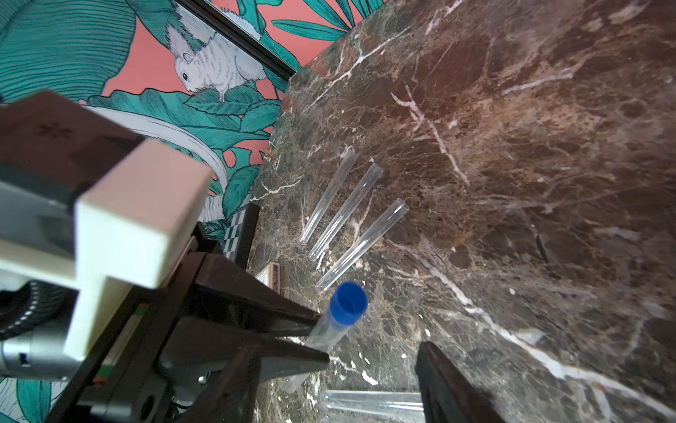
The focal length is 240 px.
Under 0.53 metres from the camera, point (445, 79)?
A) Yes
B) No
A) Yes
In this picture, how far from the camera is point (533, 219)?
A) 0.337 metres
B) 0.154 metres
B) 0.154 metres
i need the depth for point (269, 14)
A) 0.133 metres
B) 0.530 metres
C) 0.266 metres
D) 0.067 metres
B) 0.530 metres
Length of the straight line joining point (533, 219) and point (269, 14)?
A) 0.297 metres
B) 0.630 metres
C) 1.339 metres
D) 2.845 metres
B) 0.630 metres
Find which of point (588, 330) and point (110, 228) lies farther from the camera.
A) point (588, 330)
B) point (110, 228)
A) point (588, 330)
